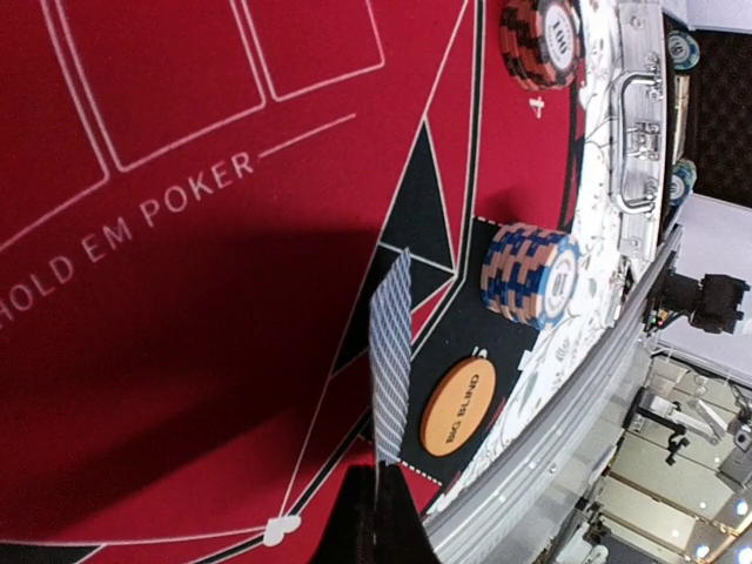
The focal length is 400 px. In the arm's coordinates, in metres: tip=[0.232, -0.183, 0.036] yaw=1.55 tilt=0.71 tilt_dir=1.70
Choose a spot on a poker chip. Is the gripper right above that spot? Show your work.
Poker chip: pixel (529, 270)
Where the gripper would land: (309, 422)
Gap right in the picture ≈ 0.081 m
Gap up in the picture ≈ 0.036 m
Picture right, in the arm's axes = (cos(yaw), sin(yaw)) = (cos(1.55), sin(1.55)) = (0.021, 1.000)
Picture up, in the arm's axes = (-sin(yaw), cos(yaw)) = (-1.000, 0.021)
Move = gap right * picture right + gap up * picture up = 0.081 * (0.021, 1.000) + 0.036 * (-1.000, 0.021) = (-0.034, 0.082) m
Goal = tip + move = (0.232, -0.183) + (-0.034, 0.082) = (0.198, -0.101) m
Length of the move = sqrt((-0.034)^2 + 0.082^2) = 0.089 m
Lined up (within 0.02 m)? 0.089 >= 0.02, so no
